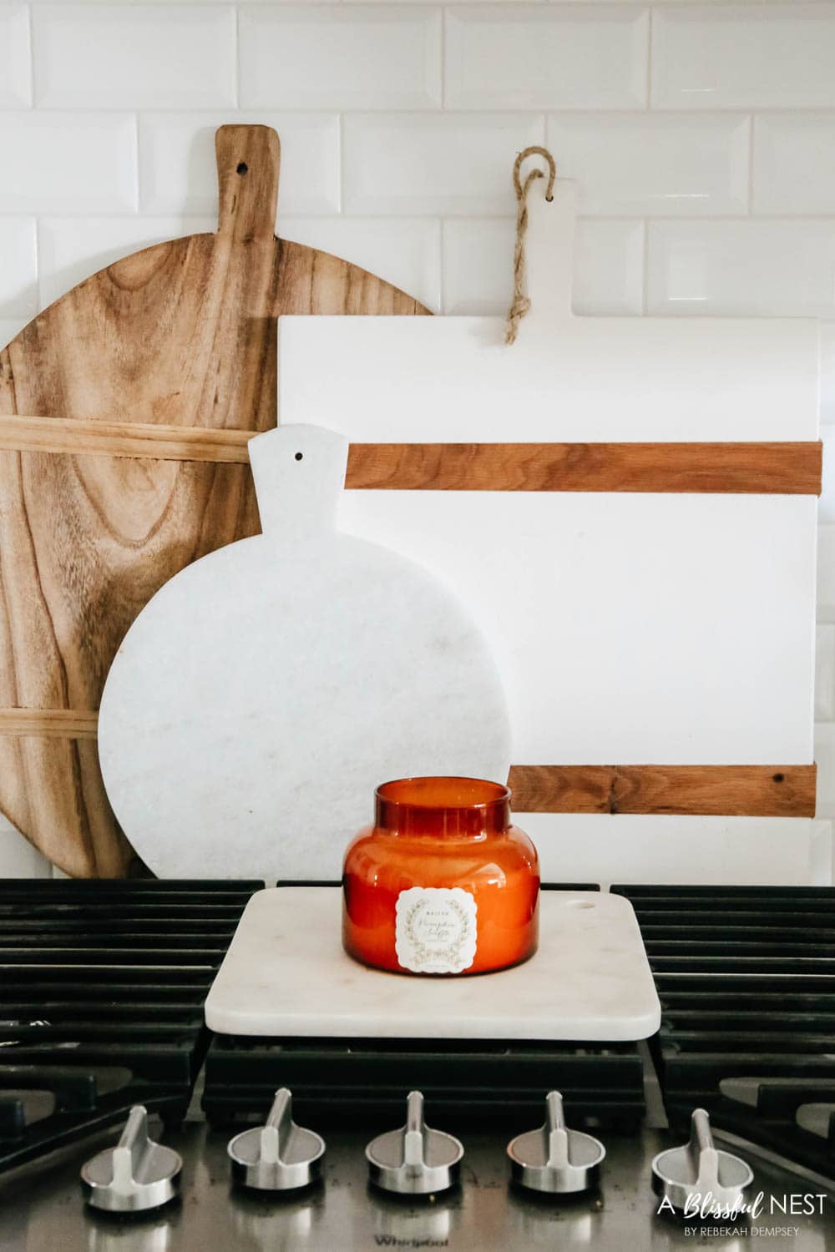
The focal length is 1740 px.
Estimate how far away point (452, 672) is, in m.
1.18
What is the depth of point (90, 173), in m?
1.21
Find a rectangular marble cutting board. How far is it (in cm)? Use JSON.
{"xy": [479, 1007], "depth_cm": 92.0}
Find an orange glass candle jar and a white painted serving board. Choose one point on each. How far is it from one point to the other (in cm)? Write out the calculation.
Orange glass candle jar: pixel (442, 880), depth ≈ 94.0 cm
White painted serving board: pixel (599, 561), depth ≈ 119.5 cm
Difference in the image plane ≈ 21.3 cm
Depth difference = 119.5 - 94.0 = 25.5 cm
Distance = √(difference in the image plane² + depth difference²) = √(21.3² + 25.5²) = 33.2 cm
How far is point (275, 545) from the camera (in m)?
1.18
